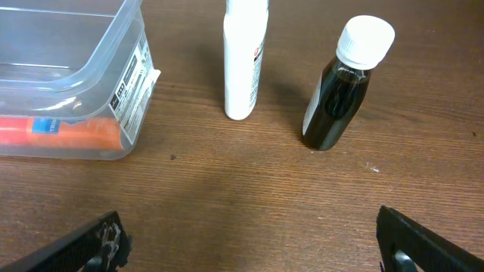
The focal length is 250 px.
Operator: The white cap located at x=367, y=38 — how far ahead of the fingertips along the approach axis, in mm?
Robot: 89
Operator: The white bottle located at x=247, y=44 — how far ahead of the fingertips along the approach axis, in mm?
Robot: 115
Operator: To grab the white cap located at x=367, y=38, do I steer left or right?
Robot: right
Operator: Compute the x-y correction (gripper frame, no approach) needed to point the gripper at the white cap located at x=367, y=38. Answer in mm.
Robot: right by 77, up by 63
